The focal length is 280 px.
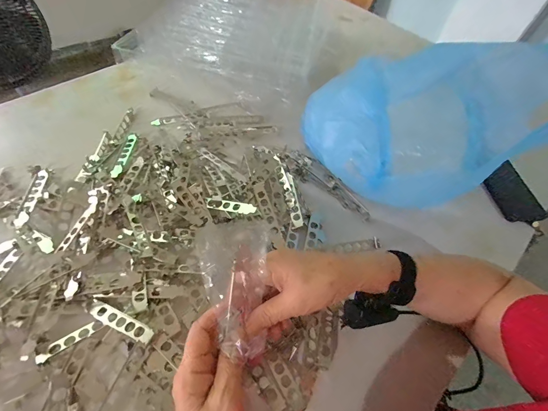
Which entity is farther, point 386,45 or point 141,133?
point 386,45

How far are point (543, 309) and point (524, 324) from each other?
0.083ft

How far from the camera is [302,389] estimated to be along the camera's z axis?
1.147ft

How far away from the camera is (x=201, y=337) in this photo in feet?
0.892

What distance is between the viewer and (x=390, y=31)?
0.904m

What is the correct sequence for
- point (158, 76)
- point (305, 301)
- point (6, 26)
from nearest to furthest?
point (305, 301), point (158, 76), point (6, 26)

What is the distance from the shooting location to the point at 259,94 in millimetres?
616

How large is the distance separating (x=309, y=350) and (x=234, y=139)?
0.413 m

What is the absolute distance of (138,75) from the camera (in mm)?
708

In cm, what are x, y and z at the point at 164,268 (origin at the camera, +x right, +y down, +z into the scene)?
(-15.7, 9.1, 40.7)

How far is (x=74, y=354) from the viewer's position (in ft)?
1.134

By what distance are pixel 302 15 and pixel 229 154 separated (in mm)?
464

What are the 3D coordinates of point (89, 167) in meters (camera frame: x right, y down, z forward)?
(-0.321, -0.067, 0.491)

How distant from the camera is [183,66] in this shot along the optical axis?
0.675m

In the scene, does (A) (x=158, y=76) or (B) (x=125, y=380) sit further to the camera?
(A) (x=158, y=76)

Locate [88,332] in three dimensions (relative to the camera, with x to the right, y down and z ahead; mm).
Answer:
(-236, 162, 360)

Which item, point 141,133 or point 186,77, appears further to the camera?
point 186,77

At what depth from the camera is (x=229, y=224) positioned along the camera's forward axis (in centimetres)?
45.9

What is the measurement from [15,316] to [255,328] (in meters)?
0.319

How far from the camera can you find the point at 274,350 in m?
0.367

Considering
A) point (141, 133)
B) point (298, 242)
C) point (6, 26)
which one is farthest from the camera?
point (6, 26)

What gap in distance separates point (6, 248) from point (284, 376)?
1.456 feet

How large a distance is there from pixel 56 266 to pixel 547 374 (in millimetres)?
605
